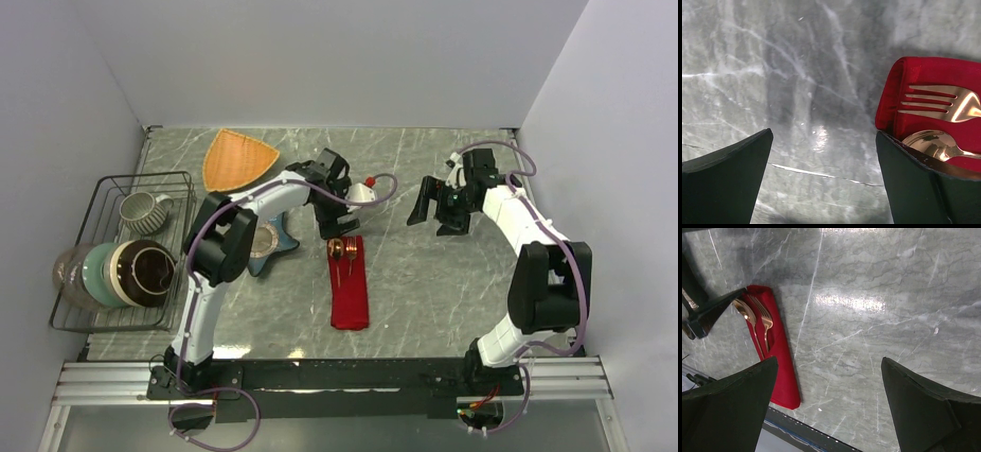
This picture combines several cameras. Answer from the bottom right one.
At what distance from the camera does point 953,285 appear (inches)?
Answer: 7 in
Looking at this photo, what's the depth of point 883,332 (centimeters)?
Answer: 22 cm
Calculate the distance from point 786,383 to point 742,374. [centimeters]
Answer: 25 cm
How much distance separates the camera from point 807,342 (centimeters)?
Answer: 29 cm
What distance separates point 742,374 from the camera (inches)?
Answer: 4 in
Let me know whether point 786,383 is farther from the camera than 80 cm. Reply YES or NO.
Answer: NO
